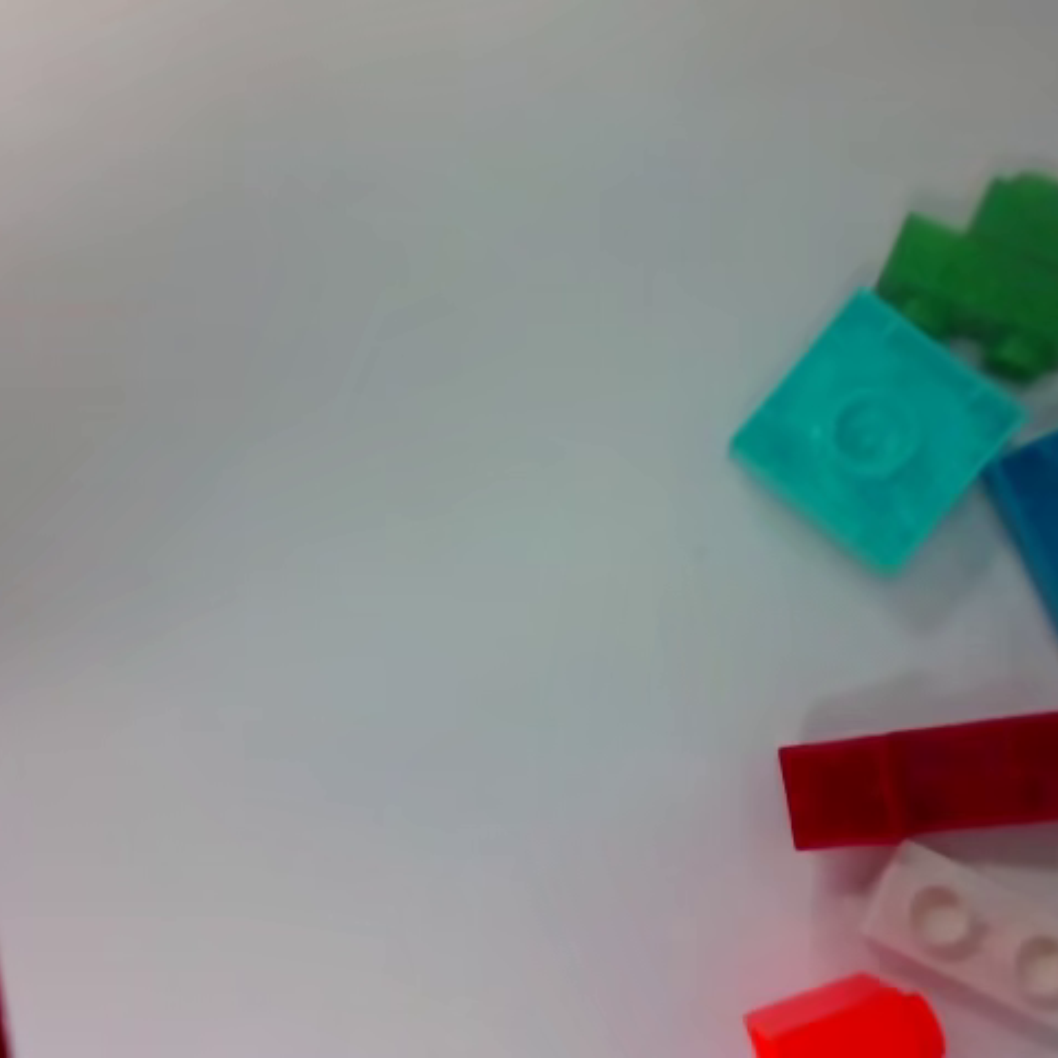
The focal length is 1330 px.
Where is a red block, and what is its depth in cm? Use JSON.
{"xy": [1048, 765], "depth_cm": 19.1}
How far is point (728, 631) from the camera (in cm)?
20.7
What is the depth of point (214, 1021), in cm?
20.7
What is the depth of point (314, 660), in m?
0.212
